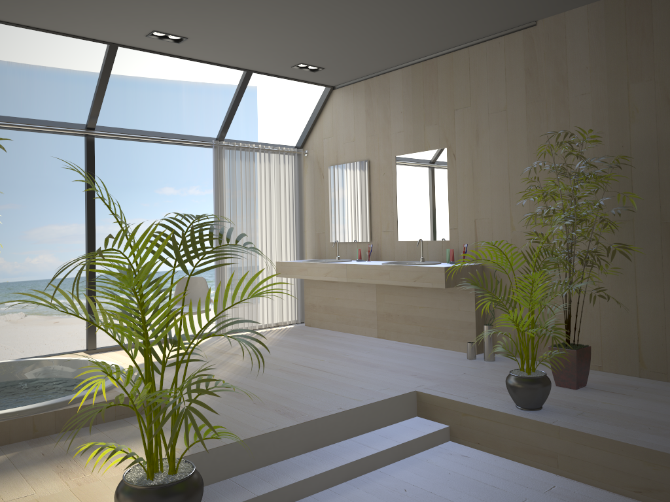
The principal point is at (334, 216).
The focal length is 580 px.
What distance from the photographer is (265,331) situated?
6.50m

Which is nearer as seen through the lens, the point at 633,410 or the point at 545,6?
the point at 633,410

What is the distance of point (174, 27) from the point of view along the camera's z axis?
15.3 ft

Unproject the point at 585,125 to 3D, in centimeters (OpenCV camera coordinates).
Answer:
(190, -69, 439)

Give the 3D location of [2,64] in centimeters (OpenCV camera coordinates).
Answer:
(-812, -372, 1417)

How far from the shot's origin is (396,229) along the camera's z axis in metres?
5.87

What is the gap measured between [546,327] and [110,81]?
14702mm

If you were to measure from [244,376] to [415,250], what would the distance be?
215 cm

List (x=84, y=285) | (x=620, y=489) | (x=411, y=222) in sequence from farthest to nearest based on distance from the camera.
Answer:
1. (x=84, y=285)
2. (x=411, y=222)
3. (x=620, y=489)

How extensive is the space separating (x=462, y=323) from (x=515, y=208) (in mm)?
1112

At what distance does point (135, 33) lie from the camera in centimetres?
476

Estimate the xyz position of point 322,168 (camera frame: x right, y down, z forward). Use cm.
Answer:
(-15, -56, 678)

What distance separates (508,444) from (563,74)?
9.23 ft

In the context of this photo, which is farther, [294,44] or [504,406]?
[294,44]

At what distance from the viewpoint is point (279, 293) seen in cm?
670

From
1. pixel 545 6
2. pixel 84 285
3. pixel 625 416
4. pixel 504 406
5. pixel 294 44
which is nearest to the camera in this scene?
pixel 625 416

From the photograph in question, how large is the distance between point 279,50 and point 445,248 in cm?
239

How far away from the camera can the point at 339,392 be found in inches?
153

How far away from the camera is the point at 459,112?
5.28 m

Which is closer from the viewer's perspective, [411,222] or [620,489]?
[620,489]

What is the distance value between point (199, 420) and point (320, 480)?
2.68 ft

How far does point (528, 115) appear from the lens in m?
4.75

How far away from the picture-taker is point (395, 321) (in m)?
5.69
